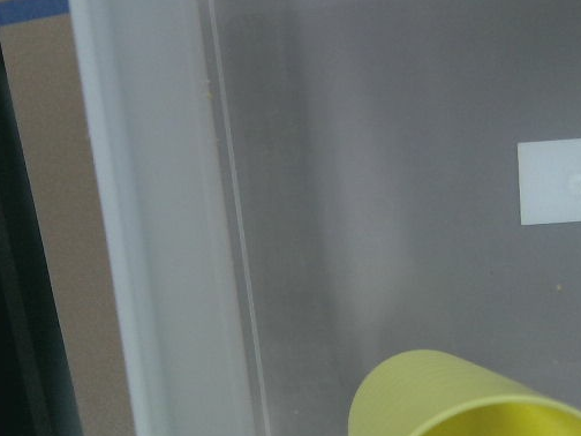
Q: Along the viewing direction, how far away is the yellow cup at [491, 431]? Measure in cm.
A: 20.5
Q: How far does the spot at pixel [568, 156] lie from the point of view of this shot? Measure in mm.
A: 221
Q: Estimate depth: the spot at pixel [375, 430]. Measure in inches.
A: 6.9
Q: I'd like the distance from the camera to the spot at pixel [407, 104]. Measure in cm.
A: 22.4
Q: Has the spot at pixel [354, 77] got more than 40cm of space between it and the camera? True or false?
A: false
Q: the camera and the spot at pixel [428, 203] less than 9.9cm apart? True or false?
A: false
